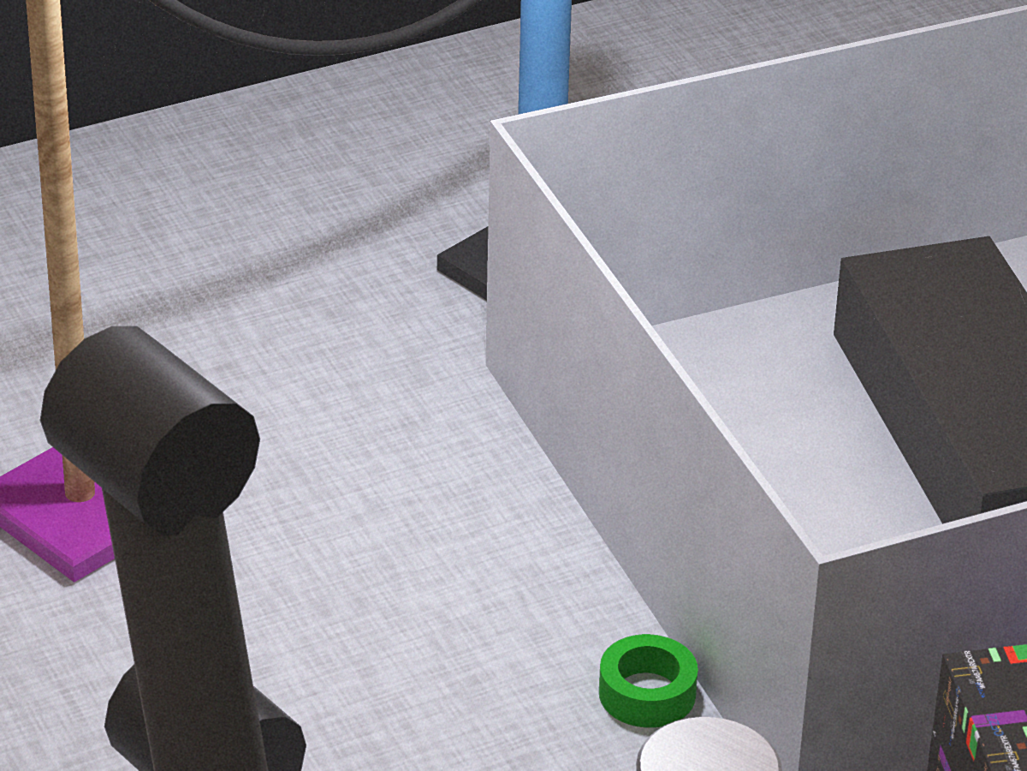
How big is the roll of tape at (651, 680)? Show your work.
Physical span ≈ 5.0 cm
Edges: (599, 678), (695, 683)
Span in the image = sqrt((695 - 599)^2 + (683 - 678)^2) = 96 px
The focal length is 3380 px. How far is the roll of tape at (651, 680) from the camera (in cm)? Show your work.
Depth = focal length * physical span / span in the image = 3380 * 5.0 / 96 = 176.0 cm
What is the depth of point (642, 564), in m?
1.799
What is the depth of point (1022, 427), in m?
1.837
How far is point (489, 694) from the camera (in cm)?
175.0
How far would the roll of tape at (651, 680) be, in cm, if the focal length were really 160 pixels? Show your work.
Depth = focal length * physical span / span in the image = 160 * 5.0 / 96 = 8.3 cm
